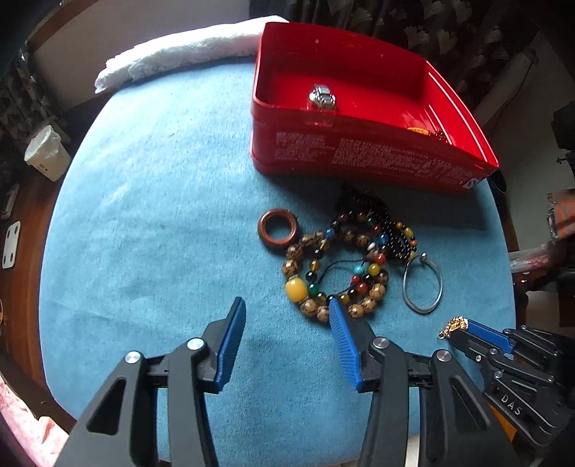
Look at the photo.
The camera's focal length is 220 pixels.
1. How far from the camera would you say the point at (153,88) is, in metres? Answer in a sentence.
In this image, the depth of the point at (153,88) is roughly 0.208 m.
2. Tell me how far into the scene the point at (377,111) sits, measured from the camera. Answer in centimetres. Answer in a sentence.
The point at (377,111) appears at a camera distance of 22.7 cm.
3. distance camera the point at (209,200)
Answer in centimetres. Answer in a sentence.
Along the camera's viewing axis, the point at (209,200) is 16.4 cm out.
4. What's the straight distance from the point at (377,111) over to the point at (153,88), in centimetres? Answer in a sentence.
Taking depth into account, the point at (377,111) and the point at (153,88) are 30.7 cm apart.
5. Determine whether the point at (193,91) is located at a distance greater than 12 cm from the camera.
Yes
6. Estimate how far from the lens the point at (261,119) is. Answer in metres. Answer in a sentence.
The distance from the camera to the point at (261,119) is 0.123 m.
